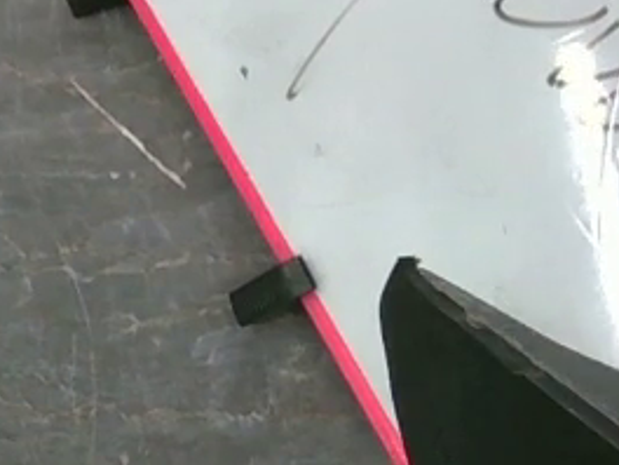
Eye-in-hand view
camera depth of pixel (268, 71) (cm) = 38
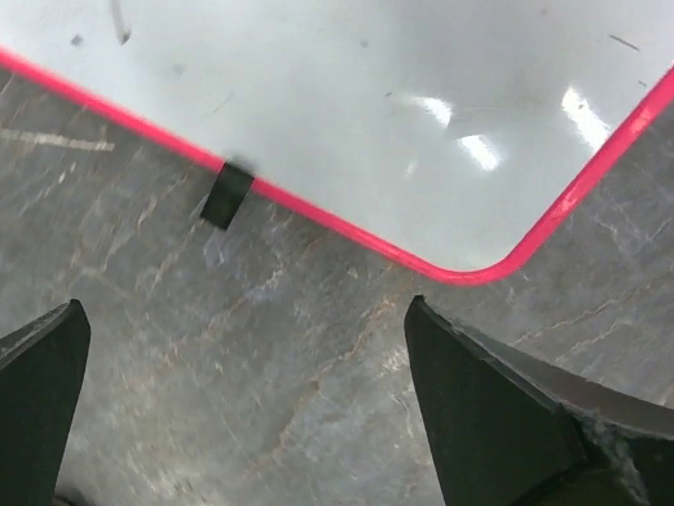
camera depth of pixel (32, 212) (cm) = 24
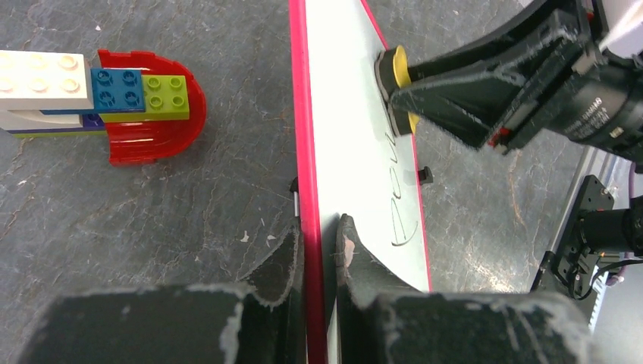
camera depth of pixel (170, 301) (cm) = 3
